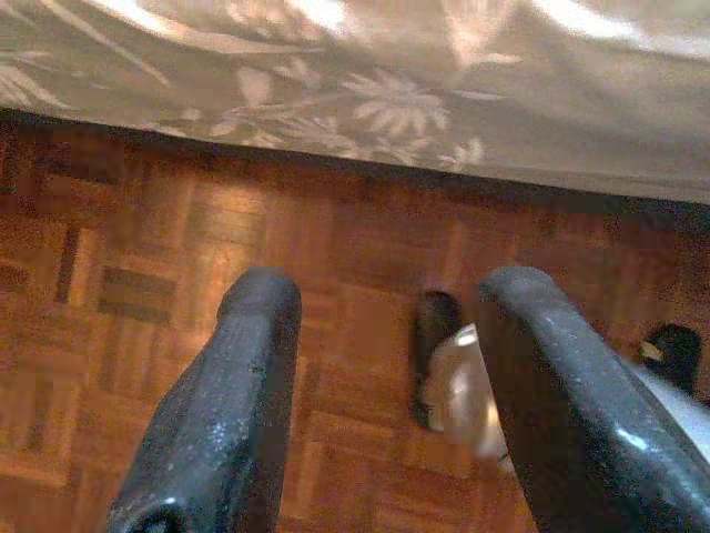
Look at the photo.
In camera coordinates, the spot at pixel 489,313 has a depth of 9.8 cm.
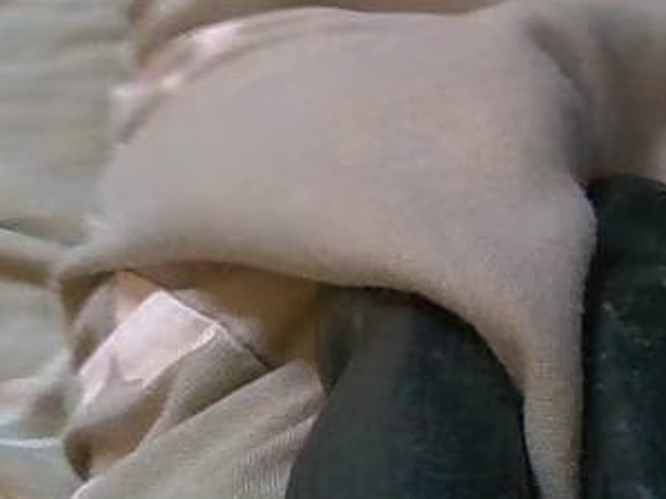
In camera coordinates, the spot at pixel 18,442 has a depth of 32.2 cm.
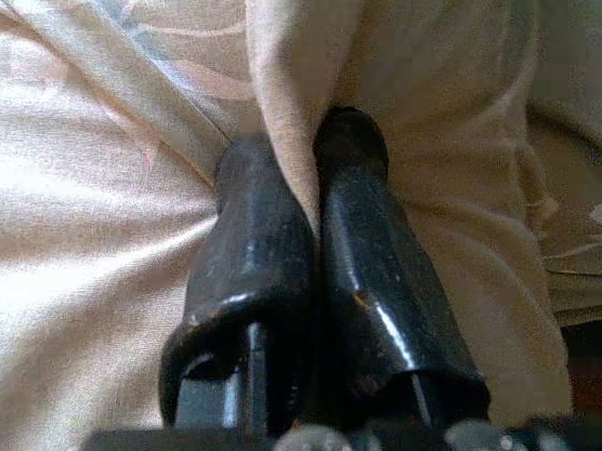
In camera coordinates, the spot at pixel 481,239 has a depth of 11.2 cm.
